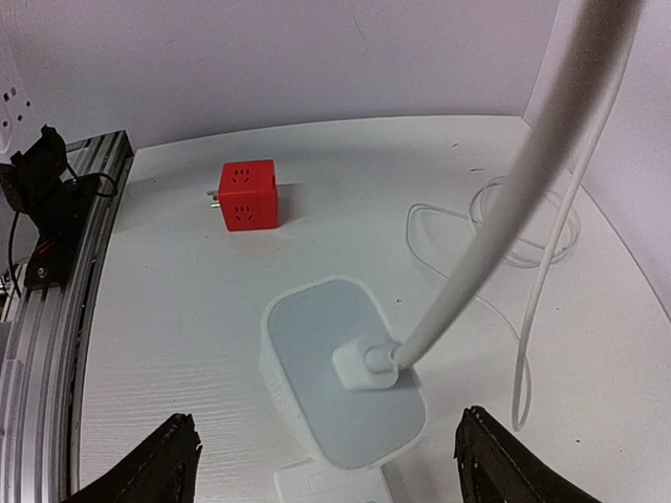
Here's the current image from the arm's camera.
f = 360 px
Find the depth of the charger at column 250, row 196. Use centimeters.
37.8 centimeters
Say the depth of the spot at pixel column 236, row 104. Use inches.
20.6 inches
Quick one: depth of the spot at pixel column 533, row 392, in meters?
0.292 meters
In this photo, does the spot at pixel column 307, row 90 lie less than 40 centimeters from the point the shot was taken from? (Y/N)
N
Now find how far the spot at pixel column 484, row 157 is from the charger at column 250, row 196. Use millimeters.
367 millimeters
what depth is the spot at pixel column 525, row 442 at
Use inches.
10.3 inches
